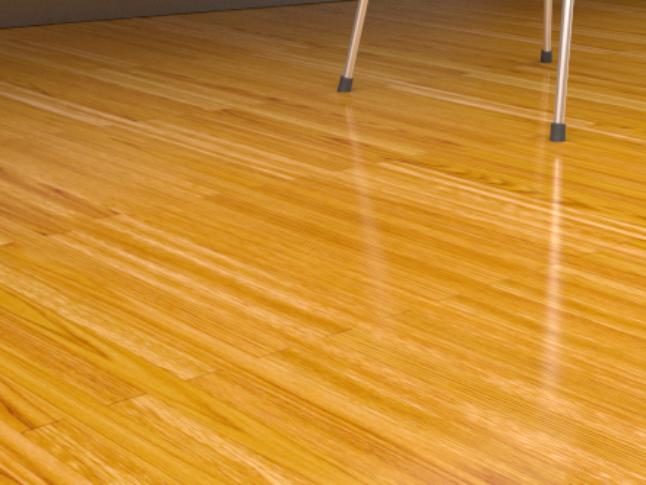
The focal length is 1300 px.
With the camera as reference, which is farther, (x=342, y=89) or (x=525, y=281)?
(x=342, y=89)

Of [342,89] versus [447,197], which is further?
[342,89]

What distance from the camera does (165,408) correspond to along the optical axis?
0.75 m

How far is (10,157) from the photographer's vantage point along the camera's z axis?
132 centimetres

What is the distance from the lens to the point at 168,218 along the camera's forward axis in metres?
1.11

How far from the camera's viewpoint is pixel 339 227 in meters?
1.09

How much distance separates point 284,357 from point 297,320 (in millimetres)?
64

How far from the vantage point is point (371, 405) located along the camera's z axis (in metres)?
0.75

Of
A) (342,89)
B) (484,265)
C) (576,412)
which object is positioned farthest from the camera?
(342,89)

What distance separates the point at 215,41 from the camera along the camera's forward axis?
2.07 metres

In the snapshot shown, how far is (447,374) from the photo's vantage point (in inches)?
31.3

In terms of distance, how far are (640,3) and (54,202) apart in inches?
72.8

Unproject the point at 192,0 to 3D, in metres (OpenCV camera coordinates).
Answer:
(-0.24, -0.45, 2.39)

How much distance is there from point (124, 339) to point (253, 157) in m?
0.50

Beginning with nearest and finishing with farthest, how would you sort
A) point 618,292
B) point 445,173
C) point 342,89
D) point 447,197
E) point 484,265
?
point 618,292, point 484,265, point 447,197, point 445,173, point 342,89

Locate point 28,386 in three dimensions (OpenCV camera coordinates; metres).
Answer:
(-0.17, 0.08, 0.78)

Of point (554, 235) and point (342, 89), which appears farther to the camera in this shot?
point (342, 89)

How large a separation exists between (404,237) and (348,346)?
243 mm

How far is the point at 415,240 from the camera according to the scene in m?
1.06

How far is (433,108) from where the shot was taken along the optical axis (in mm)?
1578

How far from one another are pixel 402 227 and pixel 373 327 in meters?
0.24

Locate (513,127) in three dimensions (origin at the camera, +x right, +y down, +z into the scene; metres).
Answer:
(0.22, -0.13, 1.48)

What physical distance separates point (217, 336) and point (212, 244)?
20 centimetres
